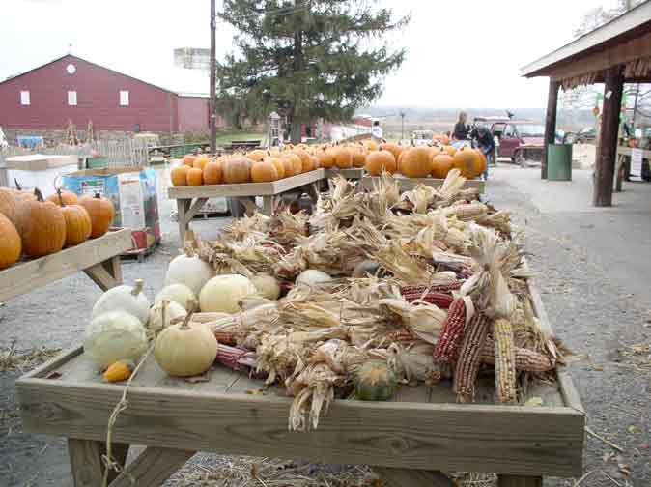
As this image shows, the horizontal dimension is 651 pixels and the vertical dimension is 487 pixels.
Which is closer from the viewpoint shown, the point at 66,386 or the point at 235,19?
the point at 66,386

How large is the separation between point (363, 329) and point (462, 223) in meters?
1.21

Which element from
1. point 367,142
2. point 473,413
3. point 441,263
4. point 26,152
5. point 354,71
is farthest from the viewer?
point 354,71

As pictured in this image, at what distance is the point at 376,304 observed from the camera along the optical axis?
189cm

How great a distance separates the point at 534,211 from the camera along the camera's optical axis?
11531 mm

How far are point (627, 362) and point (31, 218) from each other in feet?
12.9

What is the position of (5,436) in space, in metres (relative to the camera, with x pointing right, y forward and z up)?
(-1.74, 3.26, -1.05)

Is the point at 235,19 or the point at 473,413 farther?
the point at 235,19

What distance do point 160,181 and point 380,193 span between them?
15411mm

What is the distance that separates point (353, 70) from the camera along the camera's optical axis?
2623cm

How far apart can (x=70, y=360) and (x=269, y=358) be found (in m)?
0.74

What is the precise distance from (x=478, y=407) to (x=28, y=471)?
2.38m

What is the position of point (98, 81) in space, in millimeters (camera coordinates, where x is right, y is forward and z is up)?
(-15795, 41656, 11234)

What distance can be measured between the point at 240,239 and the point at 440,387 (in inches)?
65.3

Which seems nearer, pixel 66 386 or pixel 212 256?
pixel 66 386

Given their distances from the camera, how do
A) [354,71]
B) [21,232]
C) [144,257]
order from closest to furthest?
[21,232] < [144,257] < [354,71]

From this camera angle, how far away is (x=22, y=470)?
2932 mm

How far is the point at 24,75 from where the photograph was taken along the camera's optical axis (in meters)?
42.3

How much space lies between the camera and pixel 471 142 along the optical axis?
1738 cm

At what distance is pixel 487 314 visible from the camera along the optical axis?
68.6 inches

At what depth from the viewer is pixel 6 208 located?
336 centimetres

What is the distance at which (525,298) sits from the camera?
2322mm

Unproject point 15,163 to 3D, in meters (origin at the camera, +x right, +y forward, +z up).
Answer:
(-3.67, 7.12, 0.95)
